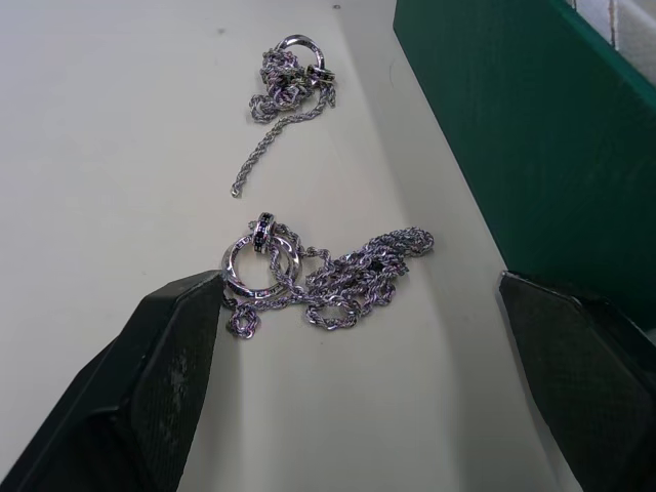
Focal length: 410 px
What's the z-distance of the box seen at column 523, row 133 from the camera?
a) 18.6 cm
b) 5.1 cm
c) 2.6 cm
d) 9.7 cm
d
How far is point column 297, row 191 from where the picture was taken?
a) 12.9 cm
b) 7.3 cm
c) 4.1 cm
a
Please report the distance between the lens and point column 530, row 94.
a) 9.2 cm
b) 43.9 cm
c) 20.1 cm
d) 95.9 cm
a
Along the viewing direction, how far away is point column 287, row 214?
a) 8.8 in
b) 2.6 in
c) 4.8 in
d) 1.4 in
c
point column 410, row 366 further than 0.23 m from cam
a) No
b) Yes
a
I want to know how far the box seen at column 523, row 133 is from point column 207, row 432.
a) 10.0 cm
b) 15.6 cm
a
